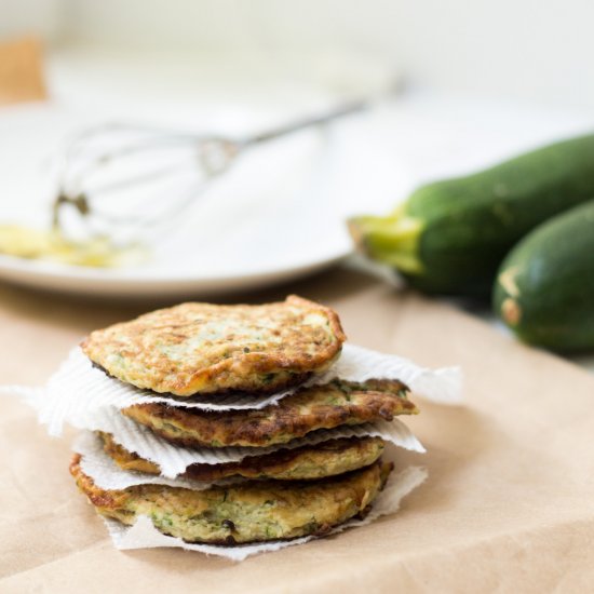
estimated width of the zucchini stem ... 25 mm.
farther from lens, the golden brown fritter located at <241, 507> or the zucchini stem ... The zucchini stem.
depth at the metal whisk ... 886 mm.
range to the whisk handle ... 904 mm.
